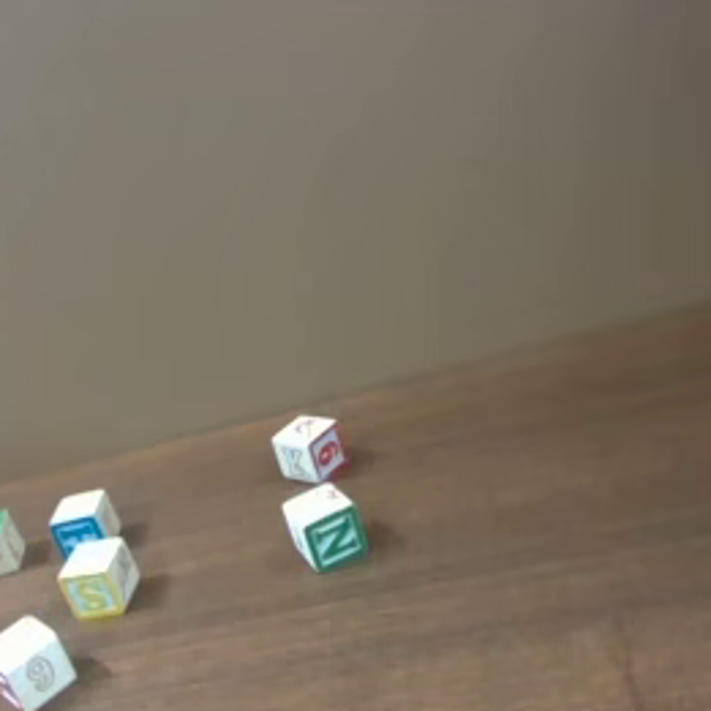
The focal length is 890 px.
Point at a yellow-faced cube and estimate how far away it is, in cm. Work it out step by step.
Position in the image: (102, 576)
Endpoints: (82, 543), (117, 614)
Apparent span = sqrt((117 - 82)**2 + (614 - 543)**2) = 79 px
True span ~ 4.4 cm
Distance from the camera = focal length * true span / apparent span = 890 * 4.4 / 79 = 49.6 cm
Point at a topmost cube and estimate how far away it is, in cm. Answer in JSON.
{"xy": [306, 442], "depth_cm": 53.0}
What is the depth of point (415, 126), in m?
0.565
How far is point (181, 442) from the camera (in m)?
0.655
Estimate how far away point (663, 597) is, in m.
0.366
